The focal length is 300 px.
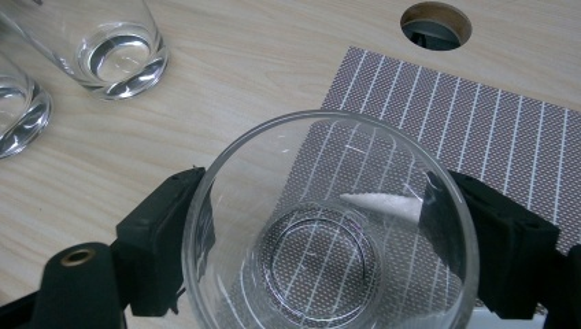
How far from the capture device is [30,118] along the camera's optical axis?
0.190 metres

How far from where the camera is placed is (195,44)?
0.223m

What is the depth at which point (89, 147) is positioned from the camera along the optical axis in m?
0.191

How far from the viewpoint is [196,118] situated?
19.5cm

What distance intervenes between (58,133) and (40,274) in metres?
0.091

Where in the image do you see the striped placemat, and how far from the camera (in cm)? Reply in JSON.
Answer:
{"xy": [480, 130], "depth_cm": 17.9}

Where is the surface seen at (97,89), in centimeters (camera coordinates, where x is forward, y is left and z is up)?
(20.0, 13.0, 5.0)

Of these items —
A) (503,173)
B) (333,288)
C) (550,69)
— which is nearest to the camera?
(333,288)

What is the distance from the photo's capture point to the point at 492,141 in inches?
6.92

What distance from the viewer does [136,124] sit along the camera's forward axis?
196 mm

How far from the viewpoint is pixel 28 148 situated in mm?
193

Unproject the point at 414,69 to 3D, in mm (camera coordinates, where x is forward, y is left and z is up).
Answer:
(201, -84, 64)

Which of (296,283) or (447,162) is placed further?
(447,162)

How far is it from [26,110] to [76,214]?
0.078 m

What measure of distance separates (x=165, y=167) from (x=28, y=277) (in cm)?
9.0

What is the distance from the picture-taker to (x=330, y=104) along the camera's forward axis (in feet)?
0.633

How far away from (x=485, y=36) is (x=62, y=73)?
1.013ft

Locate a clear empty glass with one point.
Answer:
(329, 267)

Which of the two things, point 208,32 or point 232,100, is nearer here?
point 232,100
